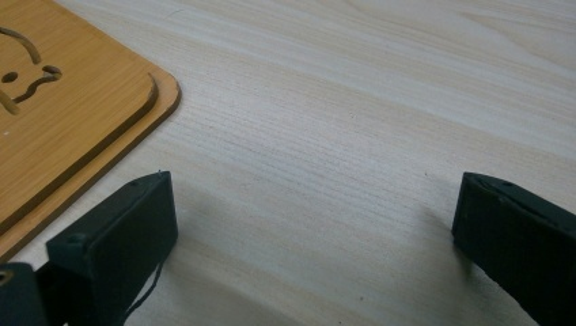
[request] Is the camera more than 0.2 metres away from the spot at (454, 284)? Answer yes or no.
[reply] No
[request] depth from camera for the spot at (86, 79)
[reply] I'd estimate 0.121 metres.
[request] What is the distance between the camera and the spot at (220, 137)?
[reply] 0.116 metres or so.
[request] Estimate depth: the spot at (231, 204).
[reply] It's about 0.104 metres away.
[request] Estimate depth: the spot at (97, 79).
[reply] It's 0.121 metres away.
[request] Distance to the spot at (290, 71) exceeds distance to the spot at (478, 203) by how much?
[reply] The spot at (290, 71) sits 0.057 metres further back.
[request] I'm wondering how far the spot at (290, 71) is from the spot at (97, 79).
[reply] Just about 0.081 metres.
